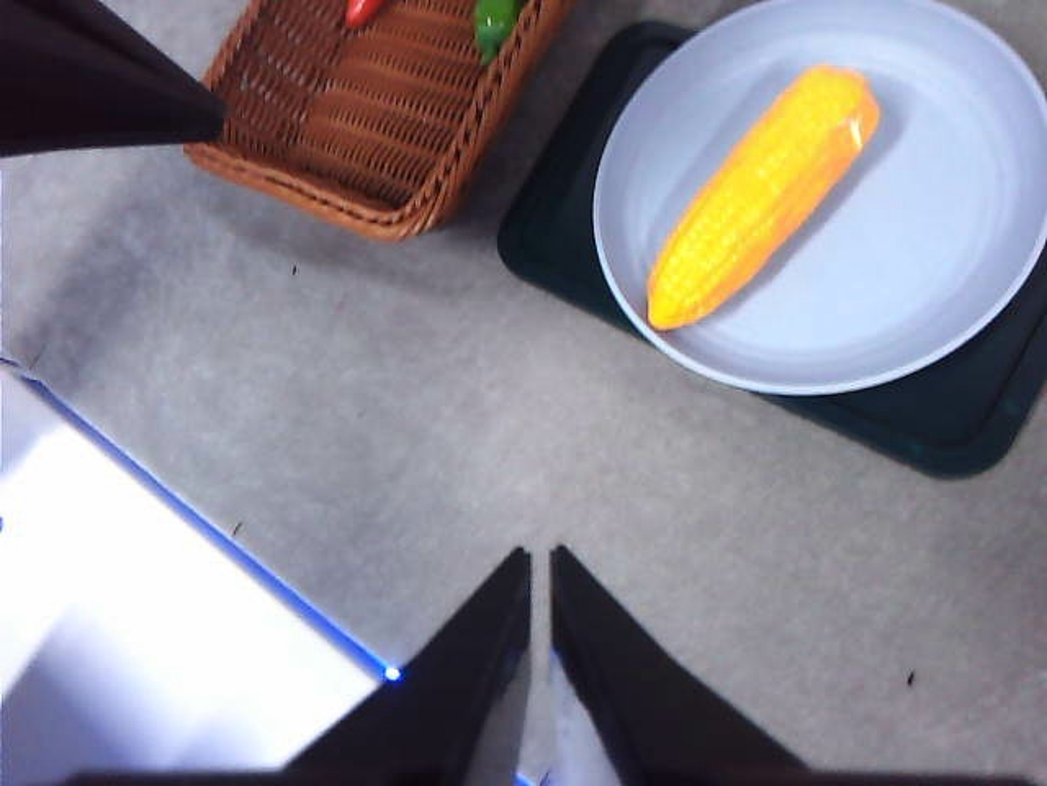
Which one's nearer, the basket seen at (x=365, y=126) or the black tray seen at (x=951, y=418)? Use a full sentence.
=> From the camera's viewpoint, the closer of the basket seen at (x=365, y=126) and the black tray seen at (x=951, y=418) is the black tray.
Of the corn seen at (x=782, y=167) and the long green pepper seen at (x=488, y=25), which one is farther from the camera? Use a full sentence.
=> Between the long green pepper seen at (x=488, y=25) and the corn seen at (x=782, y=167), the more distant from the lens is the long green pepper.
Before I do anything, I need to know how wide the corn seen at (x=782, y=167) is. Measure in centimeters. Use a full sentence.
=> The width of the corn seen at (x=782, y=167) is 4.4 cm.
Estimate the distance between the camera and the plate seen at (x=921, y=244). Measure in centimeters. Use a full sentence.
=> The distance from the camera to the plate seen at (x=921, y=244) is 33.6 cm.
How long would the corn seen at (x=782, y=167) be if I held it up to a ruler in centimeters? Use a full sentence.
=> The maximum extent of the corn seen at (x=782, y=167) is roughly 13.8 cm.
